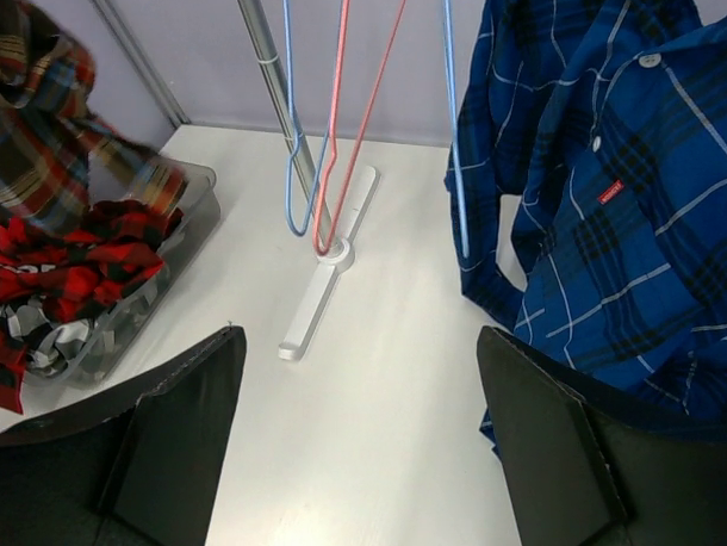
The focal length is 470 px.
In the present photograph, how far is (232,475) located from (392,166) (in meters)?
0.56

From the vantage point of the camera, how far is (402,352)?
0.63m

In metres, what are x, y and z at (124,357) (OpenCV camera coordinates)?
(-0.373, 0.131, 0.724)

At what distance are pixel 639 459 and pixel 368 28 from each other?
0.79 meters

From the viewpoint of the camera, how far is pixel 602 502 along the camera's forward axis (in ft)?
0.24

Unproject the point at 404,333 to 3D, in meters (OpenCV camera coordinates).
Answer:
(0.057, 0.083, 0.647)

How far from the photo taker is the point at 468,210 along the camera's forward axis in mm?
548

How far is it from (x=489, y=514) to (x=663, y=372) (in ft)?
0.77

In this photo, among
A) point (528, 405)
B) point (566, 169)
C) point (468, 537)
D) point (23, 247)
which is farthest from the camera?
point (23, 247)

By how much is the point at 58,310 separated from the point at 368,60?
61.3 centimetres

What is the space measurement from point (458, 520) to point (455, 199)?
358 millimetres

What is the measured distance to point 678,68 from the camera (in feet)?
0.95

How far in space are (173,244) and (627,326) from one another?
25.48 inches

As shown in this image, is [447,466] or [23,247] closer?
[447,466]

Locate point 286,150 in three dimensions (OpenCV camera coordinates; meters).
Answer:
(-0.153, -0.244, 0.934)

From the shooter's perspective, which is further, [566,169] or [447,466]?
[447,466]

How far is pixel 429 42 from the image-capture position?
2.341 feet

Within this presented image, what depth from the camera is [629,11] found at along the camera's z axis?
303 mm

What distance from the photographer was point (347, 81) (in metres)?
0.83

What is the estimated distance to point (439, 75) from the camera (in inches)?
29.71

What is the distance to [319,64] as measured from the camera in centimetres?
82.5

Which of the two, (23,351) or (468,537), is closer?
(468,537)

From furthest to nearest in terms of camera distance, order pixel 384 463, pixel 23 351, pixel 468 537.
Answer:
1. pixel 23 351
2. pixel 384 463
3. pixel 468 537
